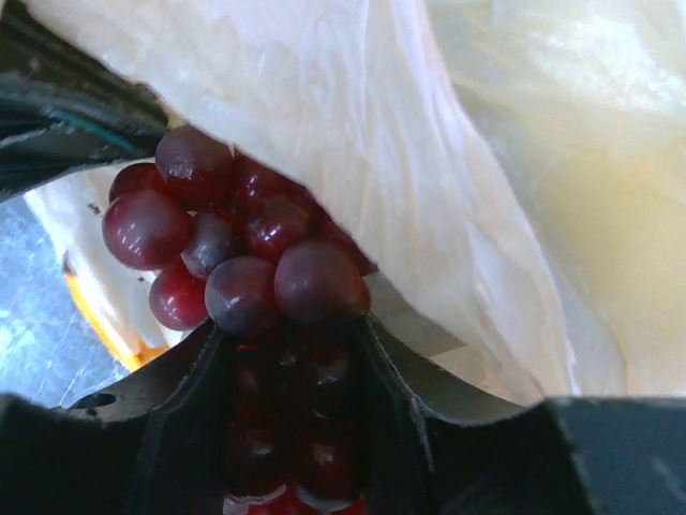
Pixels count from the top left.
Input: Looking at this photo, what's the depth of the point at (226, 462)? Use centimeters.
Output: 10.3 centimeters.
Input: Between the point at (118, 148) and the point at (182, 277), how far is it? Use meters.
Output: 0.041 meters.
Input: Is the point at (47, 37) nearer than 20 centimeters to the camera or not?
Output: Yes.
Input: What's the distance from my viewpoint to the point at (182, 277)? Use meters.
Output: 0.128 meters.
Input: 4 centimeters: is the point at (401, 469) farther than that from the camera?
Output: Yes.
